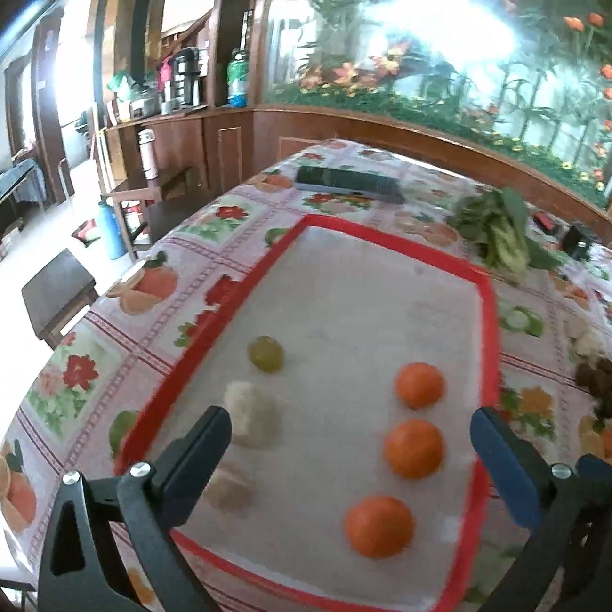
gripper opening for the green fruit (inches) = 1.0
deeper object, the green fruit vs the red tray = red tray
